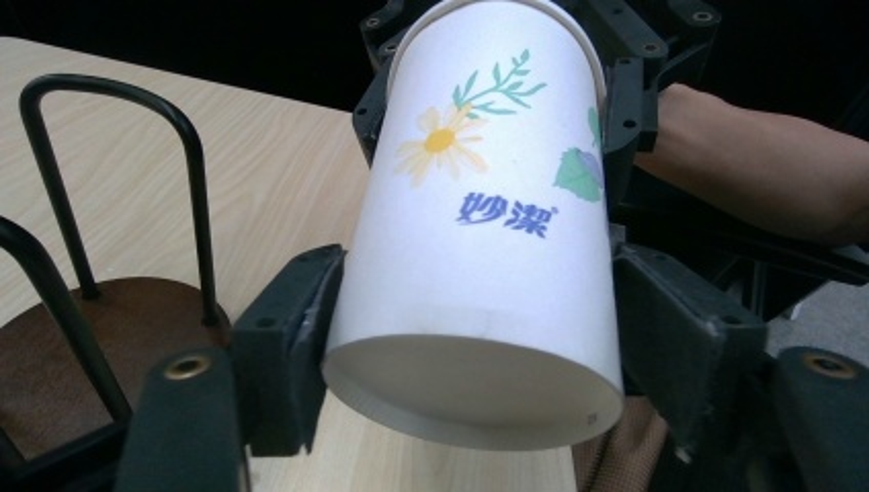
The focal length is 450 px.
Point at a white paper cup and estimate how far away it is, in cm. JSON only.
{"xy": [472, 349], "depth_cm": 6.8}
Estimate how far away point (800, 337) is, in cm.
140.1
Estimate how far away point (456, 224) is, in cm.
7.5
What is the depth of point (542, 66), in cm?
9.5
